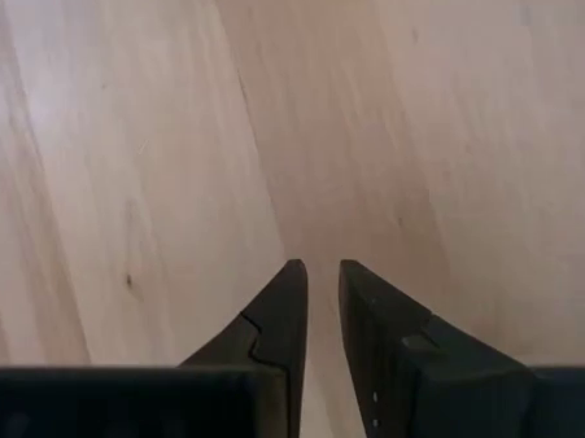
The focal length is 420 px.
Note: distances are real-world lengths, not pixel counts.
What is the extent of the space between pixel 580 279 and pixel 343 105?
7.8cm

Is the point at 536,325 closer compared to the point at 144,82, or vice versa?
the point at 536,325

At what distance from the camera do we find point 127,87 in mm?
151

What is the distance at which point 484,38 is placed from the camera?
0.370 feet

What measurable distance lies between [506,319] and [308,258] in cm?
5.8

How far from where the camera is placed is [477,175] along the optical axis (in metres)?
0.115

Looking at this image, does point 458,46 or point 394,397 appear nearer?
point 394,397

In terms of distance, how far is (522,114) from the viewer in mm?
111

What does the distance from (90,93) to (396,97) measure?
11.3 cm

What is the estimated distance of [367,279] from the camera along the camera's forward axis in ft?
0.308

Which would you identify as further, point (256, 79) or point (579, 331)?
point (256, 79)

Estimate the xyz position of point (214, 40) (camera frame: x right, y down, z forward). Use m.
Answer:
(-0.026, -0.059, 0.139)

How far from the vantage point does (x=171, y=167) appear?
0.147 meters

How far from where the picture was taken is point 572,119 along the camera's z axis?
10.7 cm

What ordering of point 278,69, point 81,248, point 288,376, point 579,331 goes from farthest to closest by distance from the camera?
1. point 81,248
2. point 278,69
3. point 579,331
4. point 288,376

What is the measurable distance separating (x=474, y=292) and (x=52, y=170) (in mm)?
159

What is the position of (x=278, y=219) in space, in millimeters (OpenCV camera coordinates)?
(-5, 0, 135)

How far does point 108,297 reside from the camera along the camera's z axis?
15.9 centimetres

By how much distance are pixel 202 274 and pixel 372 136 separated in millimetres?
72

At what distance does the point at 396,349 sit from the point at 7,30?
0.642 feet

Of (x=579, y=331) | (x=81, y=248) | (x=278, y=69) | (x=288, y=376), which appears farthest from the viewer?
(x=81, y=248)

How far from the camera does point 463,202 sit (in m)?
0.117

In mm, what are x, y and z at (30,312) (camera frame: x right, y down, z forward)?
(-110, 40, 173)
